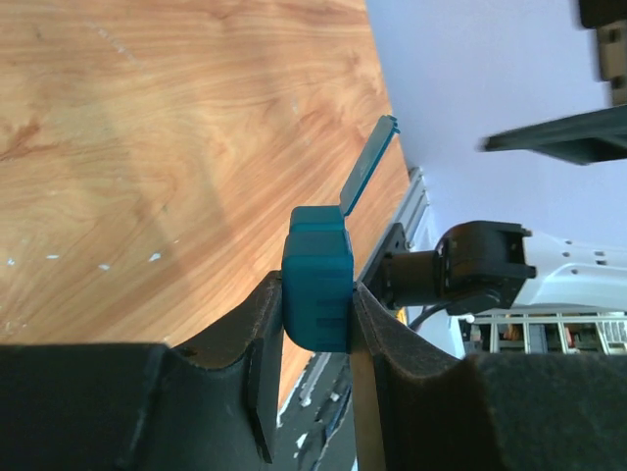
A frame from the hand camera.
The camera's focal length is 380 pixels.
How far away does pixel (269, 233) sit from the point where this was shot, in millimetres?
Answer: roughly 274 mm
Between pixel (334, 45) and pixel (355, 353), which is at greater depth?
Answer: pixel (334, 45)
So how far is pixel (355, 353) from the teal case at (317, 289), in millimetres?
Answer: roughly 25 mm
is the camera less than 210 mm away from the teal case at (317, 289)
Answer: yes
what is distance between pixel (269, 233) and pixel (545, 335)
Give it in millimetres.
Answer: roughly 4484 mm
